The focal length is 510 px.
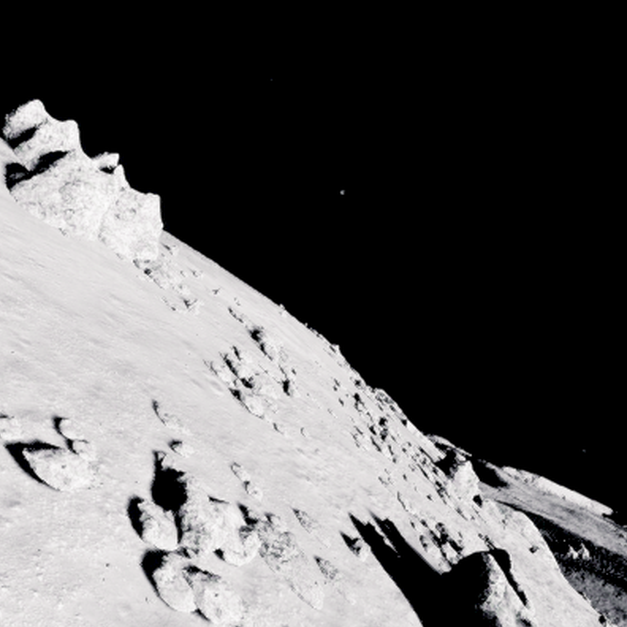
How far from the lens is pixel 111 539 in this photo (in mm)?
8507

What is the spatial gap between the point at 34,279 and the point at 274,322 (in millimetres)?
21414

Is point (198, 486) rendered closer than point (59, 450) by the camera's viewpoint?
No

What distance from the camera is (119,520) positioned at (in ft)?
29.4

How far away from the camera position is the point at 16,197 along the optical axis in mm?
17906

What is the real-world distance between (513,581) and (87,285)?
603 inches

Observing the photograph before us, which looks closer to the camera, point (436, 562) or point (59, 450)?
point (59, 450)

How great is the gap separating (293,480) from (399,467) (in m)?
13.7

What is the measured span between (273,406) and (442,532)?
969 cm

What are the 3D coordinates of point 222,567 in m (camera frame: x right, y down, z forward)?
(-1.68, 4.56, 9.92)

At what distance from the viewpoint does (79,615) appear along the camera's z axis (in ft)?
23.2

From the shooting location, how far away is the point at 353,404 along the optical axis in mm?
32716

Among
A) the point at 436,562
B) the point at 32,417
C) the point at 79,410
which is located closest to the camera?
the point at 32,417

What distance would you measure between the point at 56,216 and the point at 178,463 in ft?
37.7

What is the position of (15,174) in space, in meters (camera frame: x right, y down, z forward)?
(-11.52, -5.40, 18.82)

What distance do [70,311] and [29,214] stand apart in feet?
20.4

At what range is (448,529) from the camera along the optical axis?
23467 mm

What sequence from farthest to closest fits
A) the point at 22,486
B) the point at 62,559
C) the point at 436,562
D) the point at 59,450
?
1. the point at 436,562
2. the point at 59,450
3. the point at 22,486
4. the point at 62,559

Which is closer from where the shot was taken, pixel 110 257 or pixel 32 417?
pixel 32 417

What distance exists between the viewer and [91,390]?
11.6 m

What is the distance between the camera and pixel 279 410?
770 inches

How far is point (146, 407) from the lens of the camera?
12689 millimetres

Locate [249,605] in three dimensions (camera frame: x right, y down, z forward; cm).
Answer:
(-108, 480, 917)
